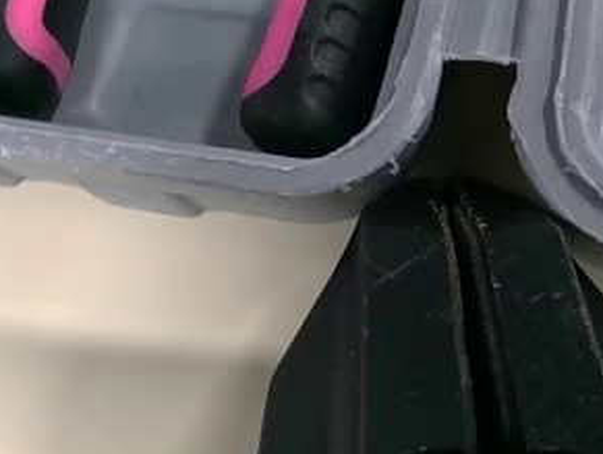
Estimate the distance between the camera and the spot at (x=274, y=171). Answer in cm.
I'd say 8.1 cm.

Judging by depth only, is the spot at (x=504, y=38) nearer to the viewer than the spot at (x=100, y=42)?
Yes.

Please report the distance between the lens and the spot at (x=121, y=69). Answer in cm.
10.6 cm from the camera.

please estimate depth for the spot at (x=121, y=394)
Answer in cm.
Roughly 10.0 cm.

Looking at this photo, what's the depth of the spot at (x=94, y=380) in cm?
I'd estimate 10.1 cm.

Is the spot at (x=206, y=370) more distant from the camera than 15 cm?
No.

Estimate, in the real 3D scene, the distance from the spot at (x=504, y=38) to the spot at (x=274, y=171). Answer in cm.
2.6 cm

